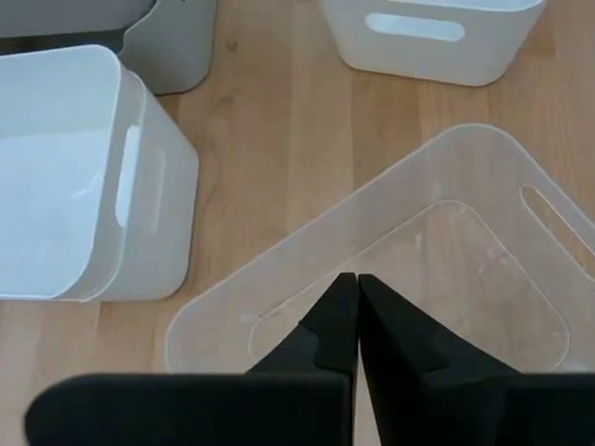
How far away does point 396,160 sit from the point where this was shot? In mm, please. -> 277 millimeters
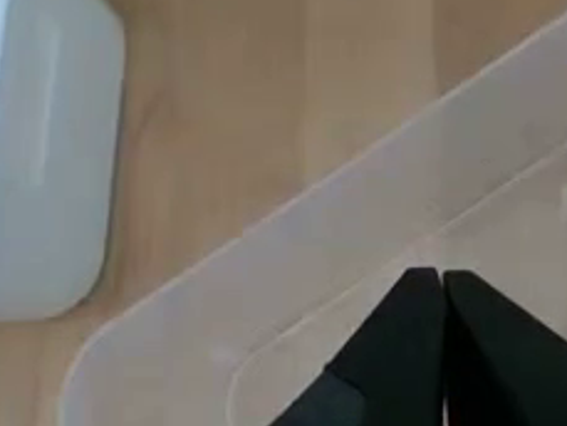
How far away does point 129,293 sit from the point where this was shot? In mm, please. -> 294 millimeters
